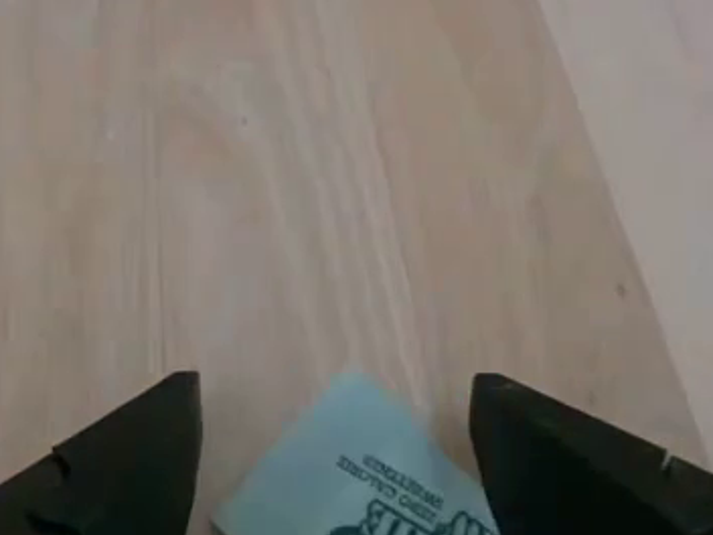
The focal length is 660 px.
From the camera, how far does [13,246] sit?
108 mm

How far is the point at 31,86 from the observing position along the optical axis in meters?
0.12

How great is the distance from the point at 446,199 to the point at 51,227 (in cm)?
7.5

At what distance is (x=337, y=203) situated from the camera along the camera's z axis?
126mm

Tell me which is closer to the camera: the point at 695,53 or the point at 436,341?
the point at 436,341

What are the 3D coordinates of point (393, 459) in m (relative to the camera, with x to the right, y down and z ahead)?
(0.006, 0.031, 0.108)

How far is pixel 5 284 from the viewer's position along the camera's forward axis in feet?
0.34

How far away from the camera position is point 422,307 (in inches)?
4.76

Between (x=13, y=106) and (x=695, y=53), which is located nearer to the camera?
(x=13, y=106)

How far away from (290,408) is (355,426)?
0.01 m

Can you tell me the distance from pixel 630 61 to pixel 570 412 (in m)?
0.10

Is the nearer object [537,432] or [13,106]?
[537,432]

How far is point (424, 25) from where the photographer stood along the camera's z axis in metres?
0.15

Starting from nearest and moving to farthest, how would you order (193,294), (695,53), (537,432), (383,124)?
(537,432), (193,294), (383,124), (695,53)

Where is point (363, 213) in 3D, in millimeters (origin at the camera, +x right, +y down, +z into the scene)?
(1, -10, 126)

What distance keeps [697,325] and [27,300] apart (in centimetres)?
12.3

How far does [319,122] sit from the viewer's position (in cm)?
13.3

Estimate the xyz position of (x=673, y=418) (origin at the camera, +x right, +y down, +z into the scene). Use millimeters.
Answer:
(55, 27, 123)

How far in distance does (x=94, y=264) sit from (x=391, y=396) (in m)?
0.06

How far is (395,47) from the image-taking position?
5.74 inches

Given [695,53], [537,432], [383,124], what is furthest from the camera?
[695,53]

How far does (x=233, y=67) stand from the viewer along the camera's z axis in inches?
5.29

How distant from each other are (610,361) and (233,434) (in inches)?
2.74
